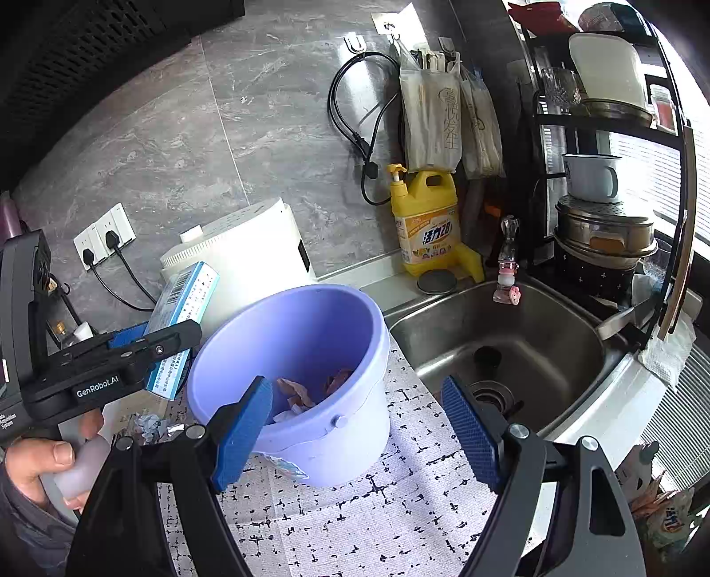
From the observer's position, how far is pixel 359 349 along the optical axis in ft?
0.970

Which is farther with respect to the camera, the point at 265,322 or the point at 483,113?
the point at 483,113

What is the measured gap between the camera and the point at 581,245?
33.2cm

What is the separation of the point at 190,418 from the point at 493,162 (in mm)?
769

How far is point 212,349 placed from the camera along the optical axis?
10.27 inches

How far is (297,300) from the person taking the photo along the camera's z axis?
309mm

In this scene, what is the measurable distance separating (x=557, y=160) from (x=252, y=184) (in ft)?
2.103

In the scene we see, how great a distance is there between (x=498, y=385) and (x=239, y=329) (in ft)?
1.578

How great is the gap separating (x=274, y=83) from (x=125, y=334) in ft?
1.604

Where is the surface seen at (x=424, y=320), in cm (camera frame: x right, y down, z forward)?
(13.1, 3.0, 50.8)

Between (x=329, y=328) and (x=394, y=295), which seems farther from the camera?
(x=394, y=295)

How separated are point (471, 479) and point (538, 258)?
464 mm

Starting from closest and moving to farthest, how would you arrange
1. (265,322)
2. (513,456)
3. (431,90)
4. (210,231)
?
(513,456)
(265,322)
(210,231)
(431,90)

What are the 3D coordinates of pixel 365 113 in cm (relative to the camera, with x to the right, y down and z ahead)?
(2.0, -38.0, 44.4)

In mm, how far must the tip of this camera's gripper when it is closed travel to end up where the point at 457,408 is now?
51

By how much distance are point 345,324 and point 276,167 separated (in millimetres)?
352

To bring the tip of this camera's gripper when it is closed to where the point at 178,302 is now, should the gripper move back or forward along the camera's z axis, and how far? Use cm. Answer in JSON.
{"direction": "forward", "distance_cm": 3.2}

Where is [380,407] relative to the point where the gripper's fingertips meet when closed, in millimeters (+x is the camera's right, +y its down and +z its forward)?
(22, 58, 109)

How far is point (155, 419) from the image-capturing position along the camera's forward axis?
33.8 centimetres

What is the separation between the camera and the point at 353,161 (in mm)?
491

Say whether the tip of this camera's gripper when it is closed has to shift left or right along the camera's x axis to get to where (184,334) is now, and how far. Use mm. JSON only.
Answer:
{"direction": "left", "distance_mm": 113}

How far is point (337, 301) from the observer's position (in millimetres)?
290

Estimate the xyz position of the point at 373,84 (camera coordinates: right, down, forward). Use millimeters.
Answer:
(37, -445, 416)

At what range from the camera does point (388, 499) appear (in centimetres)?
23.1

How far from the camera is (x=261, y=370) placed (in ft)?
1.043

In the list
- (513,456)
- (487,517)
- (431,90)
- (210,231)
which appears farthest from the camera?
(431,90)
